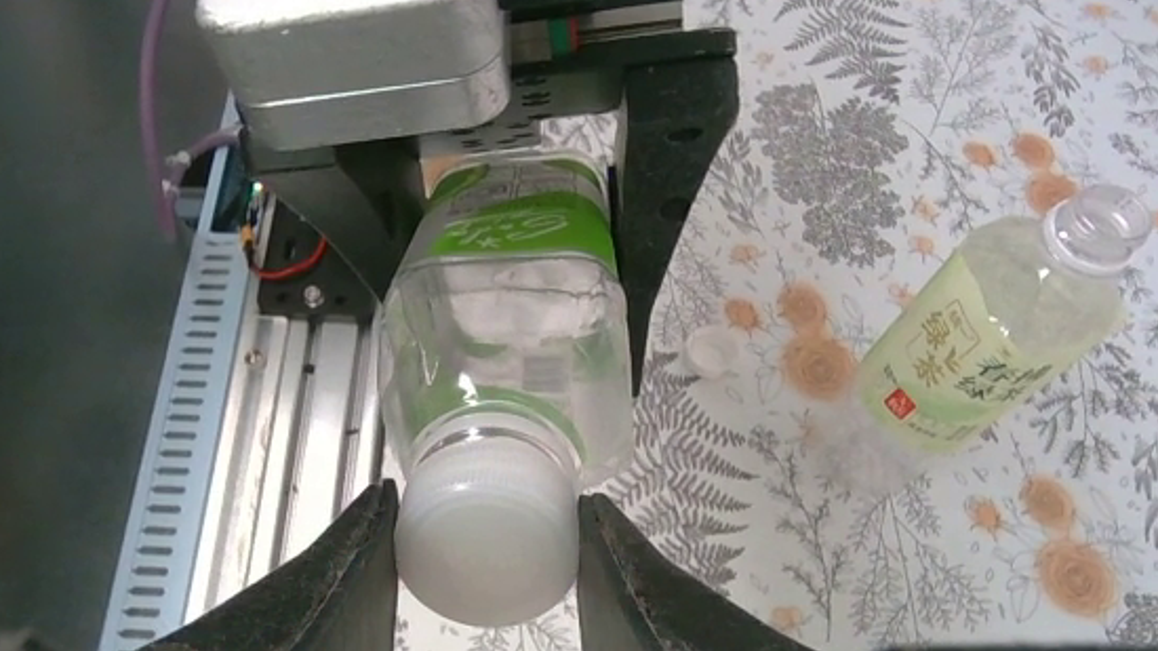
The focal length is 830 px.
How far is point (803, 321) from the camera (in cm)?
50.7
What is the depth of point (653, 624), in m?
0.09
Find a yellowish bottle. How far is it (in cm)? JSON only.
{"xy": [1026, 296], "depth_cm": 30.3}
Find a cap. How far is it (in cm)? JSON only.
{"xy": [487, 527], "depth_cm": 13.2}
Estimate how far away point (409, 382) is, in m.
0.17
